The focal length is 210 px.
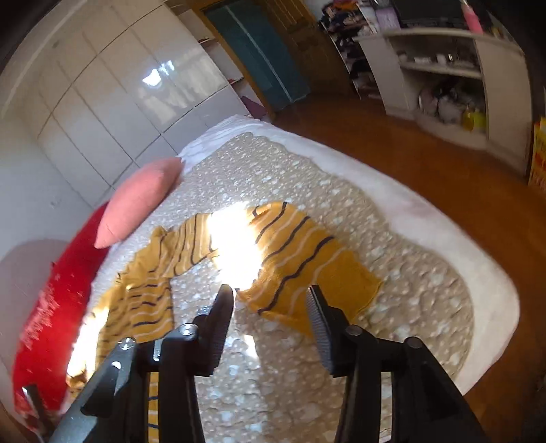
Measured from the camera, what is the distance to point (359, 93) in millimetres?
1662

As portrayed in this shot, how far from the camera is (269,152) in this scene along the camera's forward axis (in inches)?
17.30

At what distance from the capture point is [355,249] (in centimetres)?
19.6

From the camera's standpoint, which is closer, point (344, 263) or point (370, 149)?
point (344, 263)

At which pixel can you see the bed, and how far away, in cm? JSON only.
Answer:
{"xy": [427, 218], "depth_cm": 17.2}

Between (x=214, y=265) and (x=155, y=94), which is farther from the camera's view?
(x=155, y=94)

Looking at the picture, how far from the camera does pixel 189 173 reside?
27.30 inches

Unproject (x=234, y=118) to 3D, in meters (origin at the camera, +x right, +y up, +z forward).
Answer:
(-0.210, 0.694, 1.102)

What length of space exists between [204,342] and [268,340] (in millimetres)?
126

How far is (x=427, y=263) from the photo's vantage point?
0.145 metres

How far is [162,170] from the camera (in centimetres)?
61.1

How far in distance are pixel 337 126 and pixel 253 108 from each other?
51.01 inches

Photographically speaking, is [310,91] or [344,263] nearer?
[344,263]

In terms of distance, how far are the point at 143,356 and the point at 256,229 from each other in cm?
22.4

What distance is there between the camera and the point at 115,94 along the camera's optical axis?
1.308m

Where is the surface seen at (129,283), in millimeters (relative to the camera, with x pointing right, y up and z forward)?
(-327, -113, 401)

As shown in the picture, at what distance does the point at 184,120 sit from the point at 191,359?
2234mm

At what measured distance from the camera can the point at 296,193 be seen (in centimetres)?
29.8
